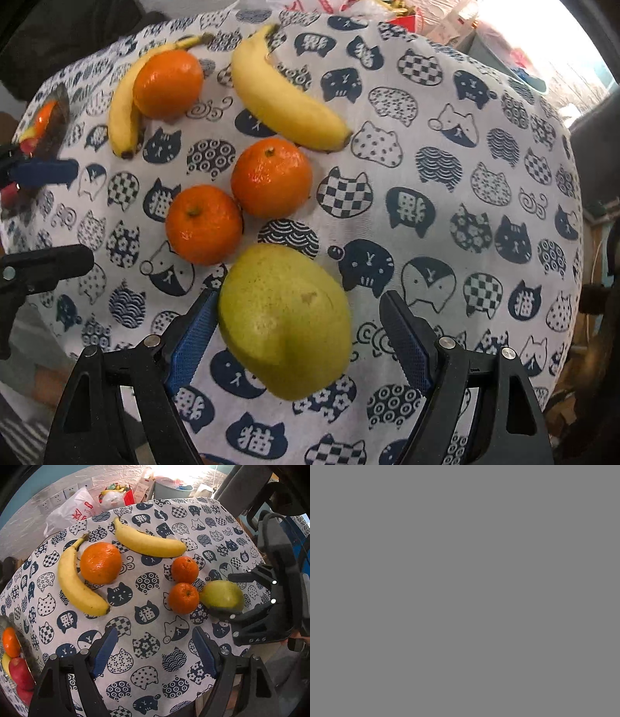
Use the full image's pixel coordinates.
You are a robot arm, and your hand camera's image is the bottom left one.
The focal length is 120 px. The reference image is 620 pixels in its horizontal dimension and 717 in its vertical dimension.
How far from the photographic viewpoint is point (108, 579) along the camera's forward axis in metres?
0.155

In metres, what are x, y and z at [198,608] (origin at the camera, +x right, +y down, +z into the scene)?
(0.076, 0.023, 0.197)

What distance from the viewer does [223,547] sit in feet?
0.817

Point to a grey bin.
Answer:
[172, 489]

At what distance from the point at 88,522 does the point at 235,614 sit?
29.9 centimetres

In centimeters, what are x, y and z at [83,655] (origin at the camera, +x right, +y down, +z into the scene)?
(-5.1, 4.3, 6.7)

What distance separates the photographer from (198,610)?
19.6cm

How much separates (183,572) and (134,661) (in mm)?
153

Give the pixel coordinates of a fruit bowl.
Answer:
(29, 650)

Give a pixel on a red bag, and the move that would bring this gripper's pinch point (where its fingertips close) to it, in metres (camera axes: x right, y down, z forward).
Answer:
(118,496), offset (-0.161, -0.475, 0.242)

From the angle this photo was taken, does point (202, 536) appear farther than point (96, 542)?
Yes

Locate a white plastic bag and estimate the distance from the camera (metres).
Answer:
(75, 511), 0.370 metres

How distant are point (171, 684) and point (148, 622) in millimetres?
109

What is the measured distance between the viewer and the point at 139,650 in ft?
0.539

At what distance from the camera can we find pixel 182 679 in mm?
148

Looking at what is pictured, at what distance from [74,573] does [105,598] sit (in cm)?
6.4

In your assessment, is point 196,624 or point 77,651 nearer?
point 77,651

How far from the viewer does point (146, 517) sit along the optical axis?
21.4 centimetres

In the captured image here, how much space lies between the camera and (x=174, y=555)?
0.204m

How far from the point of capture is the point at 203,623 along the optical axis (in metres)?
0.188
